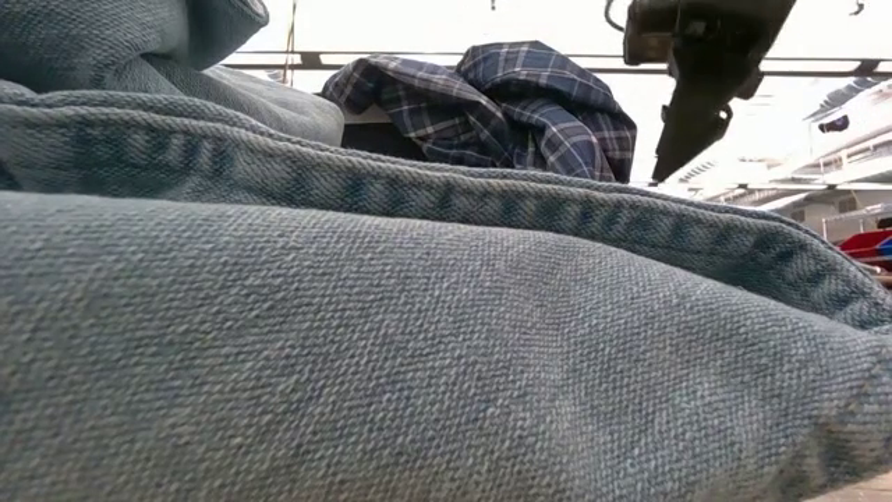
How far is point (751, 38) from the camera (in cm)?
30.5
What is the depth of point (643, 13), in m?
0.360
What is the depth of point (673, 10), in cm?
35.4
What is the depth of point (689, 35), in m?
0.355
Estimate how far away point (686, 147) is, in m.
0.401
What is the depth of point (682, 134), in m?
0.337
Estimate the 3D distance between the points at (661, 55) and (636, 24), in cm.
4.2
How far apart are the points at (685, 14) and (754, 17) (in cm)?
4.1
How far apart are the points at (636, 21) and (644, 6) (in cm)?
1.9
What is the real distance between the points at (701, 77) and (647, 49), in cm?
7.9
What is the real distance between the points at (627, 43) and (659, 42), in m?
0.025
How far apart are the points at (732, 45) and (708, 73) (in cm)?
2.5
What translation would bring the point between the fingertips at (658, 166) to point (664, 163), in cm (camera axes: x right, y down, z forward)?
1.7, -0.7, 2.7
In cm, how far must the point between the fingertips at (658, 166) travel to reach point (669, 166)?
3.3
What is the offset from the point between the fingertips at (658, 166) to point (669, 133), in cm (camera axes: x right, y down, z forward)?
-0.8, -1.9, -3.5
